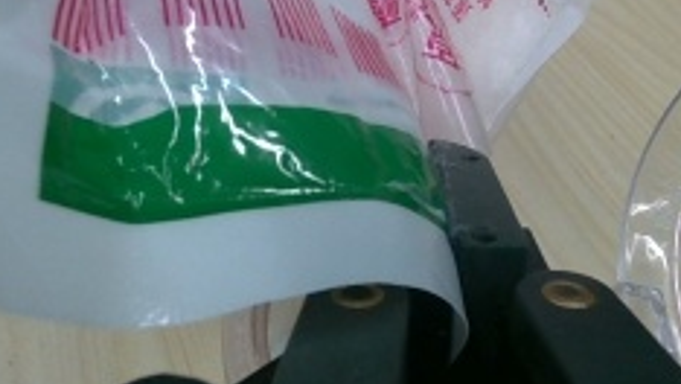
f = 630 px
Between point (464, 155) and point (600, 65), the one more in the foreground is point (464, 155).
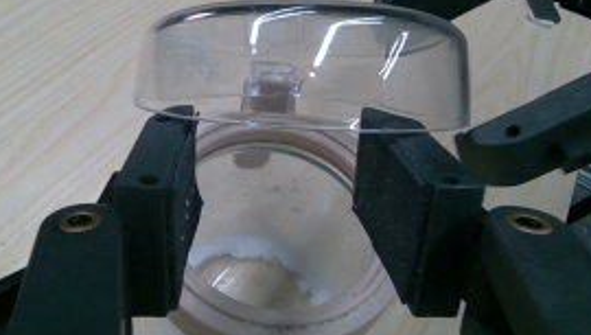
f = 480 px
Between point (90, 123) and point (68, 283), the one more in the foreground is point (68, 283).
